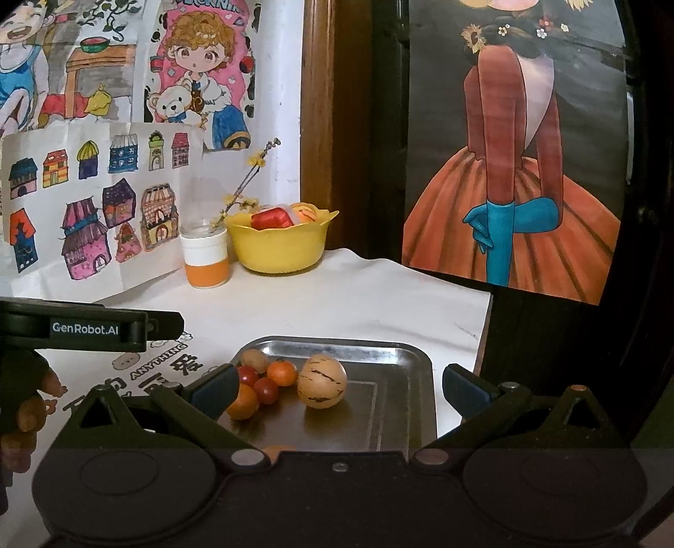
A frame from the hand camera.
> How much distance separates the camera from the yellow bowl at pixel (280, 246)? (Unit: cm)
about 50.5 centimeters
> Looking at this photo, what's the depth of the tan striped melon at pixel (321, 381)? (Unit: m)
about 0.247 meters
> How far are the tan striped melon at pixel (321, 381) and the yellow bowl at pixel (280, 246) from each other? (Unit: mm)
about 307 millimeters
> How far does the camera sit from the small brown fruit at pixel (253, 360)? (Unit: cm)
about 30.2 centimeters
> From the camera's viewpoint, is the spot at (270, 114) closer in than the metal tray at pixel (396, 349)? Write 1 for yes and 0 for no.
0
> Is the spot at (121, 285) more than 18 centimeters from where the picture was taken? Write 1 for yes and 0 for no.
1
